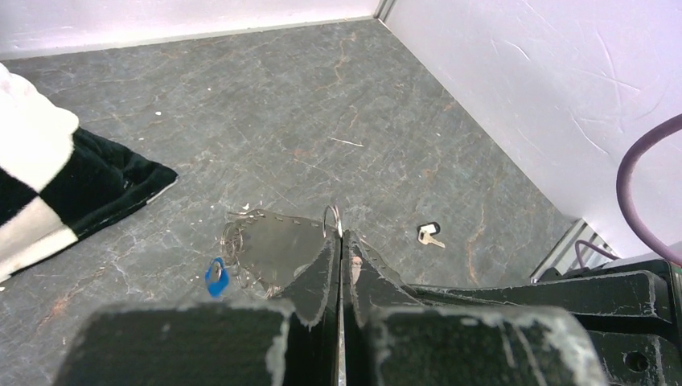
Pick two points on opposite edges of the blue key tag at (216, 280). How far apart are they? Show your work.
Actual span ≈ 4.4 cm
Edge pixels: (212, 260), (220, 294)
Span in pixels = √((220 - 212)² + (294 - 260)²) = 35 px
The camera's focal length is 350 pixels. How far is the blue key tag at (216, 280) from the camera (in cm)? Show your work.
Distance from the camera = focal length · actual span / span in pixels = 350 · 4.4 / 35 = 44.0 cm
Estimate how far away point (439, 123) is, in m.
0.776
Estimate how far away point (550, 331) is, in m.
0.032
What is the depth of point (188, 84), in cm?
57.5
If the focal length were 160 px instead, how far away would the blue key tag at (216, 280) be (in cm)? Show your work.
Distance from the camera = focal length · actual span / span in pixels = 160 · 4.4 / 35 = 20.1 cm
